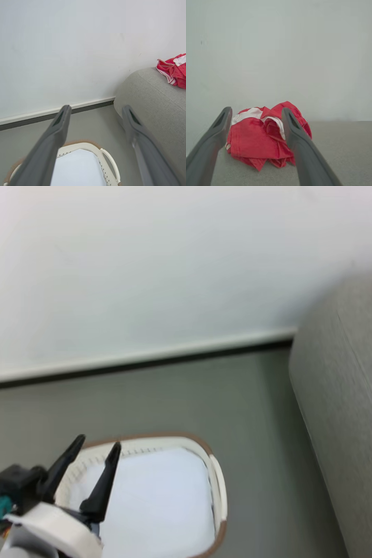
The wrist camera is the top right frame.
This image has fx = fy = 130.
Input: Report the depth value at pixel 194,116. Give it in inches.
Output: 19.0 inches.
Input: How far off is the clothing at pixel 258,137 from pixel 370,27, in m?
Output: 0.841 meters.
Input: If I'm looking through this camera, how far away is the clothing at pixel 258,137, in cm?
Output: 27.2 centimeters.
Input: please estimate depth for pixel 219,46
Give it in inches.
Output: 17.6 inches.
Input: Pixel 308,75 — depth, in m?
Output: 0.678 meters.
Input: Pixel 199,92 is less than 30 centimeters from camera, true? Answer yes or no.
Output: No.
